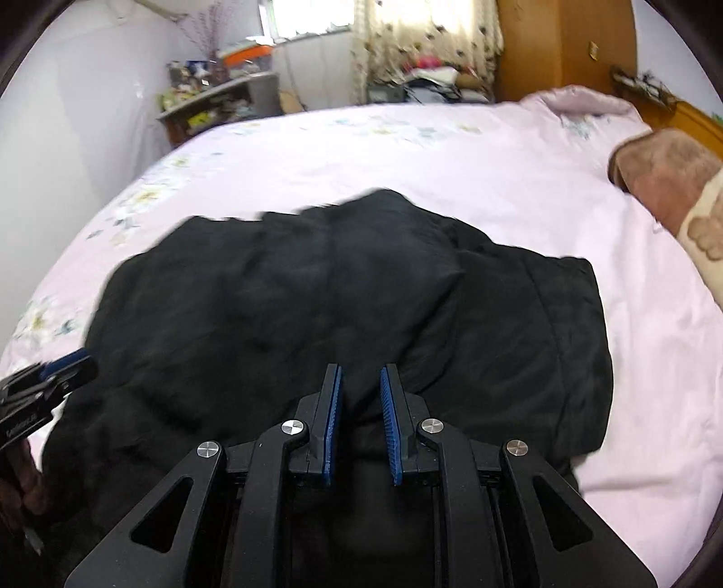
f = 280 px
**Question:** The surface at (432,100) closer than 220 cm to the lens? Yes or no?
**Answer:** Yes.

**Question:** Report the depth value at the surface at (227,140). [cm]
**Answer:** 70

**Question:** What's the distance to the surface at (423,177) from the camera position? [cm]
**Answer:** 38

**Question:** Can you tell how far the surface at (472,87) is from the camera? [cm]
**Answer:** 106

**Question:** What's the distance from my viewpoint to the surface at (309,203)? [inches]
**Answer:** 14

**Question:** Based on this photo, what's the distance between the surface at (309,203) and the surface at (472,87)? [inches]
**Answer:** 55

